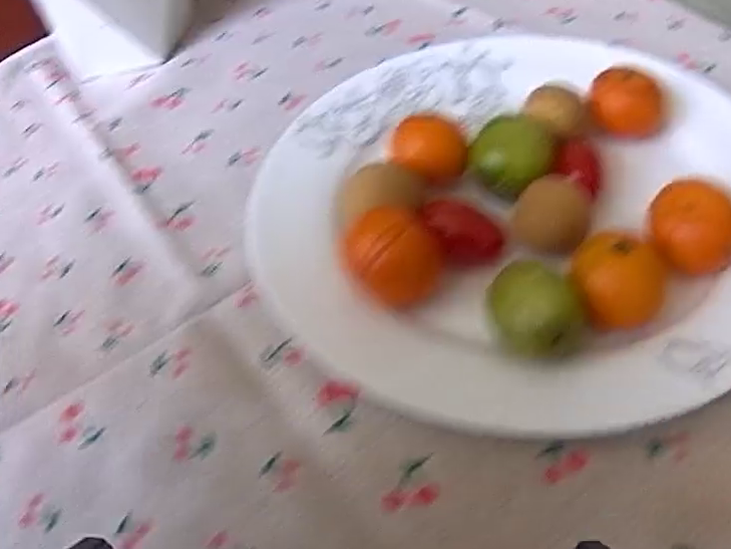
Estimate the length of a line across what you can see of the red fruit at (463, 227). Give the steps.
True size ≈ 2.5 cm
Endpoints: (445, 199), (486, 262)
Apparent size = √((486 - 445)² + (262 - 199)²) = 75 px
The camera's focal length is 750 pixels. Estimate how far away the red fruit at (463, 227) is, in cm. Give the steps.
Distance = focal length · true size / apparent size = 750 · 2.5 / 75 = 25.0 cm
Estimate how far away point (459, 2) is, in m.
0.368
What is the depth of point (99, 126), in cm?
35.4
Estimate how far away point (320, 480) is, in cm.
21.6
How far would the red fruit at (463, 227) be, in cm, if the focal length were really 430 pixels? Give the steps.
Distance = focal length · true size / apparent size = 430 · 2.5 / 75 = 14.3 cm
